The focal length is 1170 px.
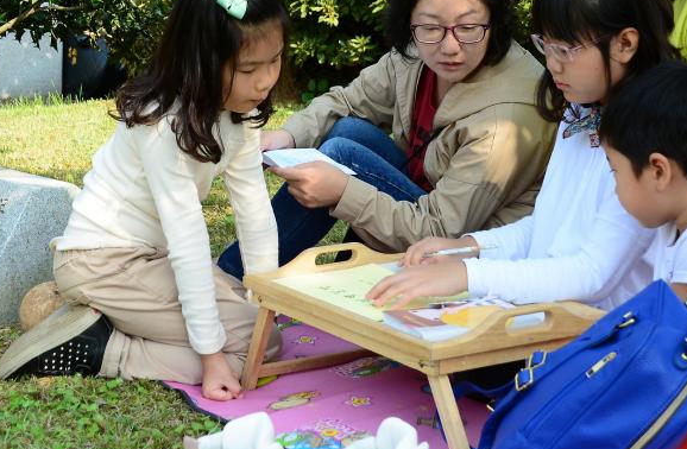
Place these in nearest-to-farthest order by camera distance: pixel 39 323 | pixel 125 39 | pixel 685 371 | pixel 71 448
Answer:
pixel 685 371
pixel 71 448
pixel 39 323
pixel 125 39

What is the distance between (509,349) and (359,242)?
3.38 feet

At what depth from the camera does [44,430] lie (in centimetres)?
305

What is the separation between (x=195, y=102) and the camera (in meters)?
3.21

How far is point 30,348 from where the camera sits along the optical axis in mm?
3384

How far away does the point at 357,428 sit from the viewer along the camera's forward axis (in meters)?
3.06

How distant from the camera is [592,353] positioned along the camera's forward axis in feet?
7.96

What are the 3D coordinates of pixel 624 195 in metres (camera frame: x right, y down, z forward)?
(0.67, -0.07, 2.76)

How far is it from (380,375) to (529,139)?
2.80 feet

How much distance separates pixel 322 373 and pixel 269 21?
1.06m

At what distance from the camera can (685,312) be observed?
238cm

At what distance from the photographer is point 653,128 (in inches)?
105

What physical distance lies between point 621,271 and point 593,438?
756 millimetres

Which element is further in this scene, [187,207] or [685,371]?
[187,207]

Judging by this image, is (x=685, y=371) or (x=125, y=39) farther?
(x=125, y=39)

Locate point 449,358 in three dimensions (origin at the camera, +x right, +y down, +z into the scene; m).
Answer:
(0.24, 0.30, 2.64)

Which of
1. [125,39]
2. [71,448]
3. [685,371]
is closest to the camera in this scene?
[685,371]

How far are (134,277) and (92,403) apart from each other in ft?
1.31

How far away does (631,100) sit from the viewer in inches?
106

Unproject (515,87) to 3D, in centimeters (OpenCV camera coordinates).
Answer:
(53, -43, 360)

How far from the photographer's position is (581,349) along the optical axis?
8.05 ft

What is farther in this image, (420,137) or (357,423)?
(420,137)

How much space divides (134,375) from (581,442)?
1.51 m
